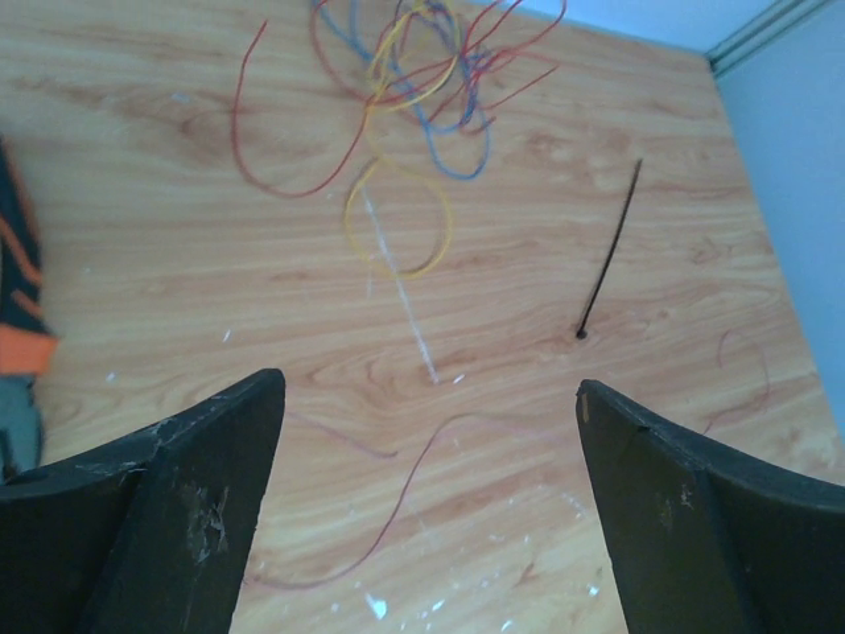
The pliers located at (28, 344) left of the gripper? yep
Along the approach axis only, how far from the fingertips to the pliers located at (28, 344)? 0.065 m
